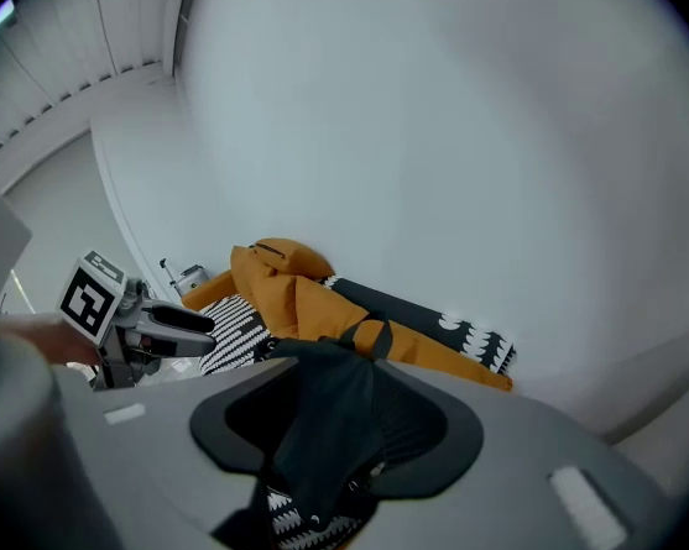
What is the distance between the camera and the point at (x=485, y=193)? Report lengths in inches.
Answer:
Roughly 9.5 inches.
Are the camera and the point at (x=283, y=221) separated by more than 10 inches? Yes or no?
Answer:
yes
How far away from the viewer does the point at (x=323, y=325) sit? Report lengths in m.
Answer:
I'd say 0.439 metres.
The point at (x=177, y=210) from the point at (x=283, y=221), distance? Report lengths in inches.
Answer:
My estimate is 68.2 inches.
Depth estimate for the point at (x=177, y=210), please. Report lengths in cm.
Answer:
That's 150.0 centimetres.
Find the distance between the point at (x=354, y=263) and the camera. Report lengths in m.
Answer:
Roughly 0.566 metres.
